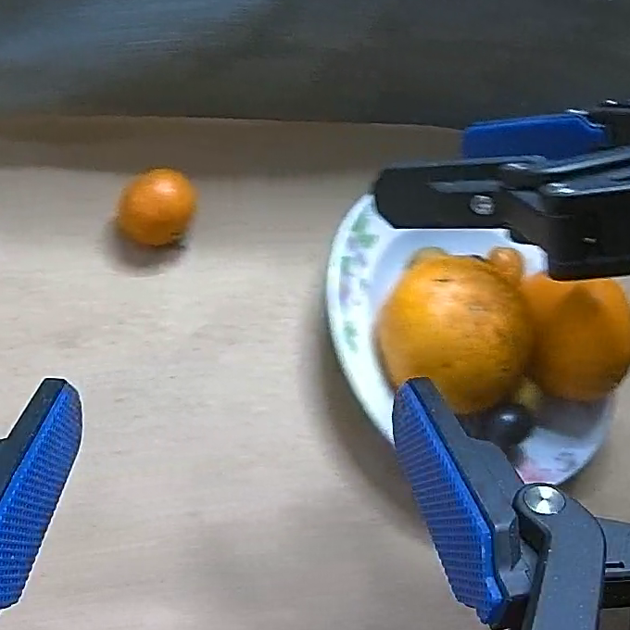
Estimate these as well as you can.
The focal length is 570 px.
A vertical line starts at the photo's centre and slides sideways. To reach a side edge without ever crossing the small orange fruit at pixel (157, 202), which way should it slide, right or left?
(A) left (B) right
(B) right
Which direction of camera yaw, left or right, would bring the small orange fruit at pixel (157, 202) closer to the middle of the image?
(A) left (B) right
(A) left
